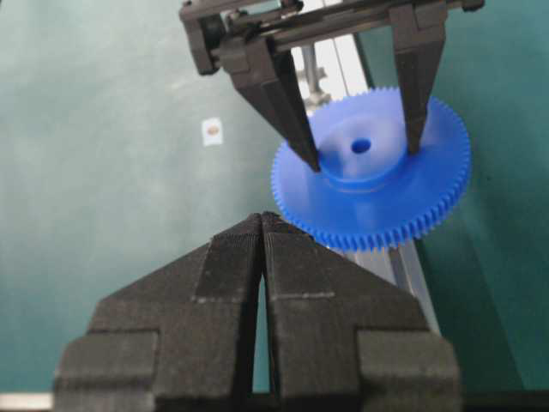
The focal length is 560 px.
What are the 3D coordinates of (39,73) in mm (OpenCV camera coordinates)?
(-245, -149, 589)

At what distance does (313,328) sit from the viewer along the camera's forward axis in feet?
0.266

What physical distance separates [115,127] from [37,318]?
191 millimetres

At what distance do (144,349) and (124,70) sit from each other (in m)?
0.533

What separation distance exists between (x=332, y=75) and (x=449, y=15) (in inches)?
5.96

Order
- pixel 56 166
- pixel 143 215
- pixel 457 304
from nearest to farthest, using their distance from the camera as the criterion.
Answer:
pixel 457 304 → pixel 143 215 → pixel 56 166

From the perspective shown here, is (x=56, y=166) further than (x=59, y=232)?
Yes

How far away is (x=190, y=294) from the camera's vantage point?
0.090 metres

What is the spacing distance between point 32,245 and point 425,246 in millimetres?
320

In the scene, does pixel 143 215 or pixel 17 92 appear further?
pixel 17 92

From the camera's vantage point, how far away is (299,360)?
2.98 inches

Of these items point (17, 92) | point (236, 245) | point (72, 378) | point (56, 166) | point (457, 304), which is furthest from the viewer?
point (17, 92)

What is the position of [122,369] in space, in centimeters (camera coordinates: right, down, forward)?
(-2.0, 2.1, 7.4)

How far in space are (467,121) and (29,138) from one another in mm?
404

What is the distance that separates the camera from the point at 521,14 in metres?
0.508

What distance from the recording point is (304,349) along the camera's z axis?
0.254 ft

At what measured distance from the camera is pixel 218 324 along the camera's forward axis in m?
0.083

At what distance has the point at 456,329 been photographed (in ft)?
1.213

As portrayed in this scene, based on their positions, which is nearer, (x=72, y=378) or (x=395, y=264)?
(x=72, y=378)

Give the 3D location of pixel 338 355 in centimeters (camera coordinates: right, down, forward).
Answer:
(0.9, 1.9, 7.7)

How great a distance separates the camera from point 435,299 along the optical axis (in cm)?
38.3

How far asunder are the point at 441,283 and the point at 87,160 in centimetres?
32.6

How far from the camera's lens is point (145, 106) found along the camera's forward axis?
1.751ft
